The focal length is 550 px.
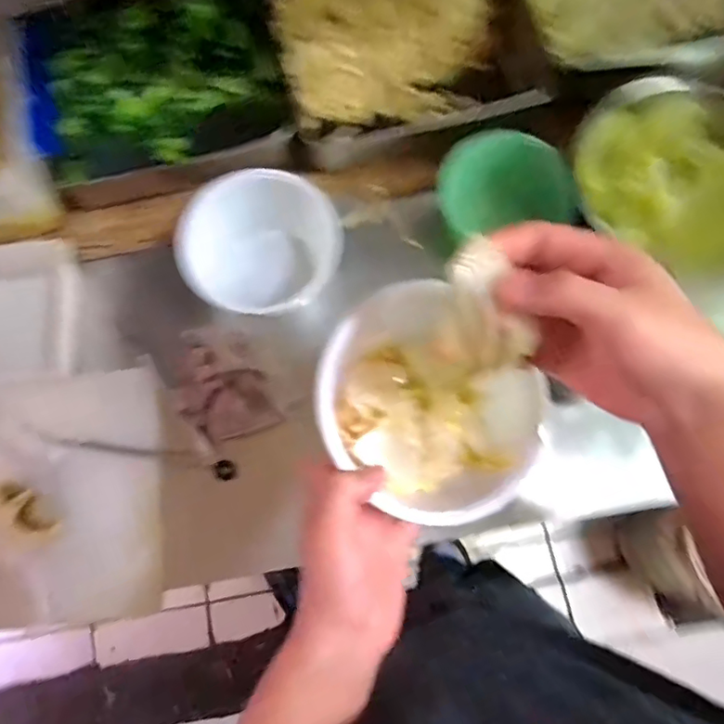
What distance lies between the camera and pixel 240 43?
70.1 cm

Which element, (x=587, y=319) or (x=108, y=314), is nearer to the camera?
(x=587, y=319)

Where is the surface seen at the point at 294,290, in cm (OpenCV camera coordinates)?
(-7.9, -8.0, 63.9)

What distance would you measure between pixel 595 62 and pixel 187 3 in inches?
19.74

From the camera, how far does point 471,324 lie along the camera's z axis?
30.5cm

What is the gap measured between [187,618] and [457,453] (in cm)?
129.0

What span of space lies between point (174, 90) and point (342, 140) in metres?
0.216

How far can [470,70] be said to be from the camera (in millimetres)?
736

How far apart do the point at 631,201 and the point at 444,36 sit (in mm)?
314

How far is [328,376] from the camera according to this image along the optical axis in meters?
0.367

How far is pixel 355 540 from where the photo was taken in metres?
0.336

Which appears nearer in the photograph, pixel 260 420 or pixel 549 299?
pixel 549 299

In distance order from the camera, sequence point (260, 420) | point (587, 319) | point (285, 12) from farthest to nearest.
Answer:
point (285, 12) > point (260, 420) > point (587, 319)

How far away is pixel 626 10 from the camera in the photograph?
75.6 centimetres

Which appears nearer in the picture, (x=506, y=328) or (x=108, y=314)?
(x=506, y=328)

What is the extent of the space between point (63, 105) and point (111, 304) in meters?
0.244

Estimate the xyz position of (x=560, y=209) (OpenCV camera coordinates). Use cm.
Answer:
(22.0, -16.8, 64.2)

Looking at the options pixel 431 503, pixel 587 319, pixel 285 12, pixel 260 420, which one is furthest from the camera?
pixel 285 12

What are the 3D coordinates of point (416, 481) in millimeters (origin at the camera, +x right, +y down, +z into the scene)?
(40, 90, 409)

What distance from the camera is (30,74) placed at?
64.8cm

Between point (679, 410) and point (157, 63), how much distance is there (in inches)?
27.69

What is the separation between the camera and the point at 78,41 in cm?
66.7

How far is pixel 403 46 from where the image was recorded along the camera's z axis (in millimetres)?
714
